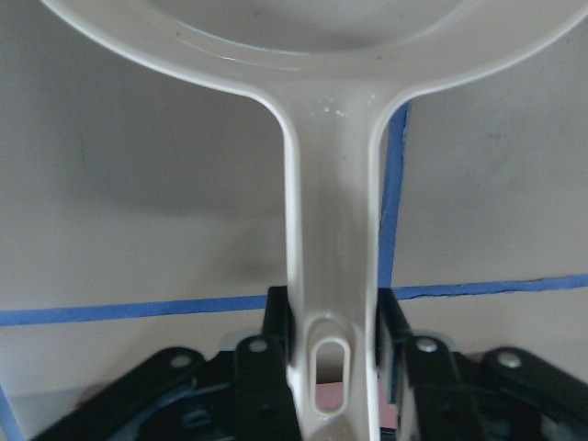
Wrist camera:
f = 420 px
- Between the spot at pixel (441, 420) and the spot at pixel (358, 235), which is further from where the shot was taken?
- The spot at pixel (358, 235)
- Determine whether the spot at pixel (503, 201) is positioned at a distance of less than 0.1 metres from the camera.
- Nope
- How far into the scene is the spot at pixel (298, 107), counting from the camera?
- Roughly 0.139 metres
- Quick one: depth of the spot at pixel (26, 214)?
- Roughly 0.207 metres
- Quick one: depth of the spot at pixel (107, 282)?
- Roughly 0.226 metres
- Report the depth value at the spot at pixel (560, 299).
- Roughly 0.266 metres
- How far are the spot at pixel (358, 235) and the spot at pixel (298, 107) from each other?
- Roughly 0.047 metres
